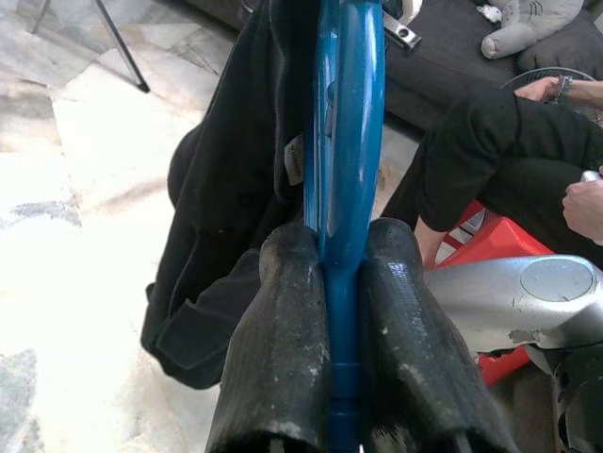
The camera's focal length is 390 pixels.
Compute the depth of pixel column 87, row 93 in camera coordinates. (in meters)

1.195

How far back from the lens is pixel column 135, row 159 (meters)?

1.099

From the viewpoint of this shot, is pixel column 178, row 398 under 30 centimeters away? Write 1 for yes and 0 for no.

0

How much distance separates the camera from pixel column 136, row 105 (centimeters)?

123.0

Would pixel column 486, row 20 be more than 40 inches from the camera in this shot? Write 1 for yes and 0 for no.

1

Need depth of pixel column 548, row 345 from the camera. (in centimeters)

31.3

